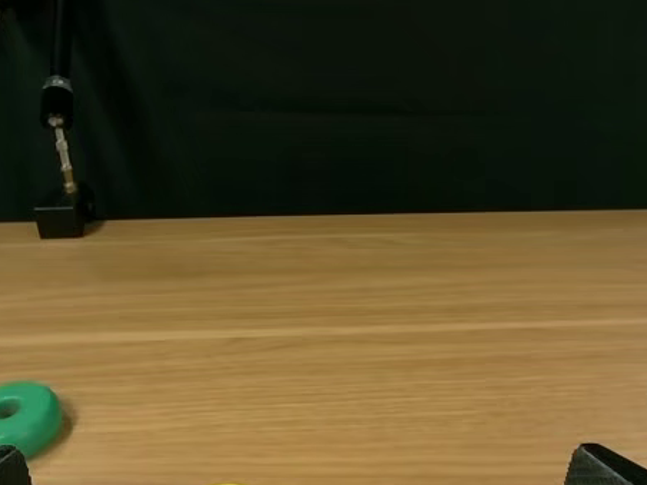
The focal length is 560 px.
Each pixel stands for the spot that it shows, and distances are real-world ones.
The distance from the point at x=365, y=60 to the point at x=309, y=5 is 91mm.
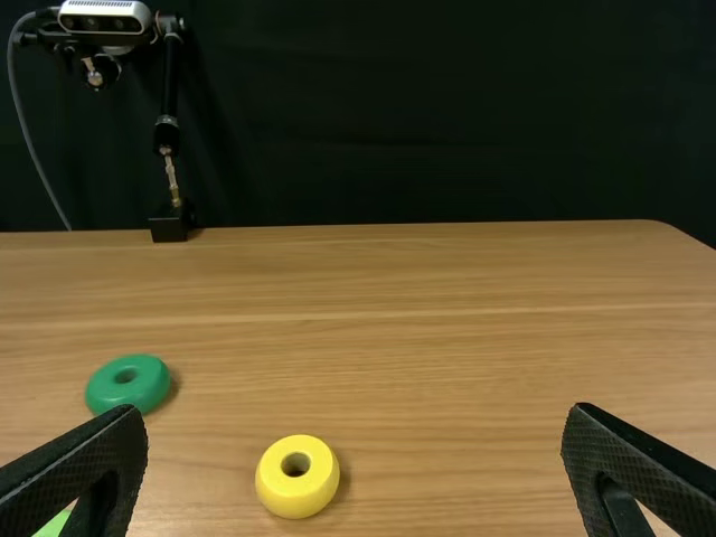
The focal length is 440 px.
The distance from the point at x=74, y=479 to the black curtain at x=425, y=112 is 680mm.
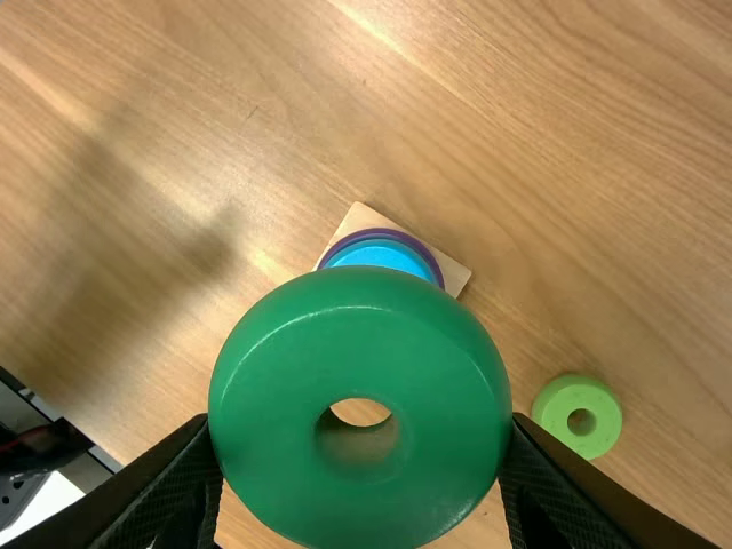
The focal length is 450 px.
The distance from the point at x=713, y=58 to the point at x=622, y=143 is 71mm.
